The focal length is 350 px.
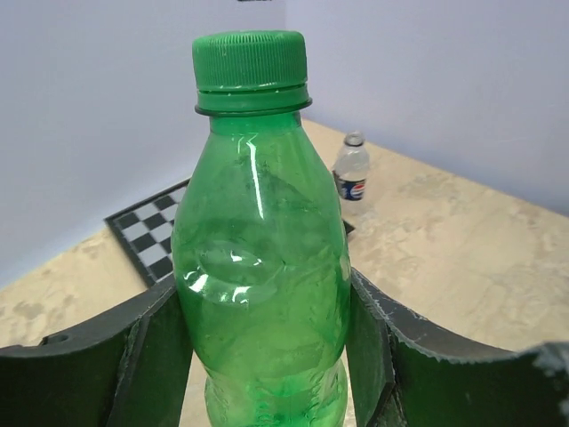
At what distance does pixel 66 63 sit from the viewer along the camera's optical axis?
51.7 cm

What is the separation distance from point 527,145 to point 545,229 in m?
0.15

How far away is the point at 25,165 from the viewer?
0.53m

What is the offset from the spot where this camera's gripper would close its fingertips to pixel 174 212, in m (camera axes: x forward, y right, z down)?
(0.475, -0.200, -0.032)

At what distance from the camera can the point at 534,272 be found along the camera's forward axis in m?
0.52

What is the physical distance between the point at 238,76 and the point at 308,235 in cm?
4.6

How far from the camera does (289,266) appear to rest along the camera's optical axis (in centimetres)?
9.6

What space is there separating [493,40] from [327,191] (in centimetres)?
62.6

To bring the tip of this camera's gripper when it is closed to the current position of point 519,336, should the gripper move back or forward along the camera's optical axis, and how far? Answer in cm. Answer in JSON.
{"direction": "forward", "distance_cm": 30.2}

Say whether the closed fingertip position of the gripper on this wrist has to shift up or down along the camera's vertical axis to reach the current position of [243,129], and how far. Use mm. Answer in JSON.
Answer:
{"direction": "up", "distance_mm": 48}

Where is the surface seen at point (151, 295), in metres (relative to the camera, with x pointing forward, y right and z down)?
(0.104, -0.042, 0.024)

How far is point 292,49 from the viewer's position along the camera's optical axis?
0.288ft

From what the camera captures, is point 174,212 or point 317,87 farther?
point 317,87

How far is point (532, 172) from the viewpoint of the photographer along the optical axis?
0.63 meters

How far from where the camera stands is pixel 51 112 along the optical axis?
528 millimetres

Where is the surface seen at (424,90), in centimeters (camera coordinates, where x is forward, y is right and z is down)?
(68.1, 26.6, -24.9)

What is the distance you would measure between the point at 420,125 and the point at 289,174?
0.71 meters

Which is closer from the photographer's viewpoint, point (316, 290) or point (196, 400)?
point (316, 290)

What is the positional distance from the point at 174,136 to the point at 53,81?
9.19 inches

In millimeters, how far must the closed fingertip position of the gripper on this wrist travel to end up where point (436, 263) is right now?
464

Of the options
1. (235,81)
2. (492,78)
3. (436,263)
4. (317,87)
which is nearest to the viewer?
(235,81)

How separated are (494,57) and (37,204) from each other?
799 millimetres

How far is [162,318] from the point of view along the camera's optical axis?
98 mm

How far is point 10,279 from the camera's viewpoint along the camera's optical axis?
0.56 metres

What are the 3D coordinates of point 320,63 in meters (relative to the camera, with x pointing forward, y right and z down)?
(0.813, 0.071, -0.360)

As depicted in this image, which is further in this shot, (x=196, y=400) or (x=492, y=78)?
(x=492, y=78)

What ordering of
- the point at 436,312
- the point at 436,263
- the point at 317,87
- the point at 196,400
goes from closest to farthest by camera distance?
the point at 196,400 < the point at 436,312 < the point at 436,263 < the point at 317,87
